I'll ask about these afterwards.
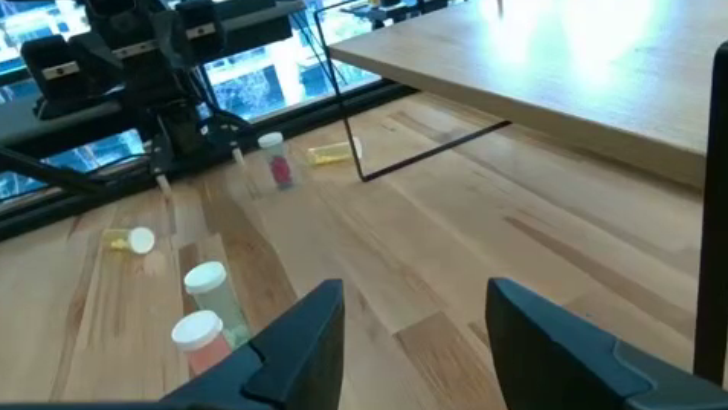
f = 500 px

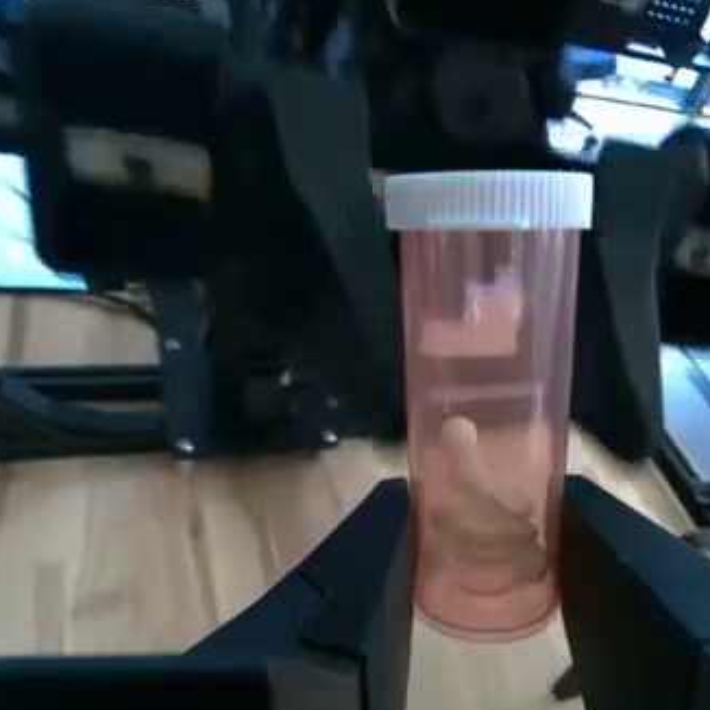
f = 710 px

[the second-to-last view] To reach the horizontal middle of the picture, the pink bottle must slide right.
